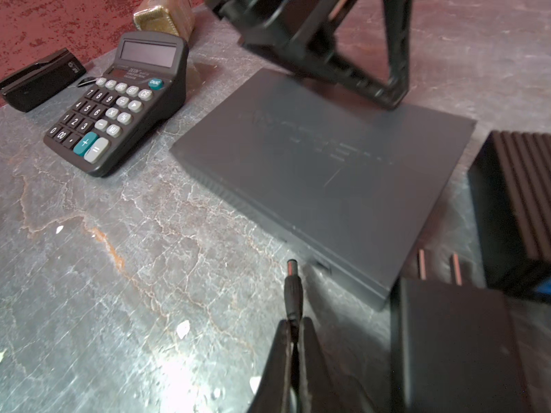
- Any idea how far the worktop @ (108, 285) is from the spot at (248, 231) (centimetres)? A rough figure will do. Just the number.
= 9
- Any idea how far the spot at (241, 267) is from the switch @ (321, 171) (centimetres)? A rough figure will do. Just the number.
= 7
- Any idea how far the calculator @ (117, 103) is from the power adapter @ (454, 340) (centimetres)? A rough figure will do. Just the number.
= 29
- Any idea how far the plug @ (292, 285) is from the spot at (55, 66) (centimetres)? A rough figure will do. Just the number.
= 45
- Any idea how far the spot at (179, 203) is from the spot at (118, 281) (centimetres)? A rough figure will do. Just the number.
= 6
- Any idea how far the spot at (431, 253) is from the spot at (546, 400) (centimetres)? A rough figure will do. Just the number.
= 6
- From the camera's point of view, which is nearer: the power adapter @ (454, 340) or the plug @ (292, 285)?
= power adapter
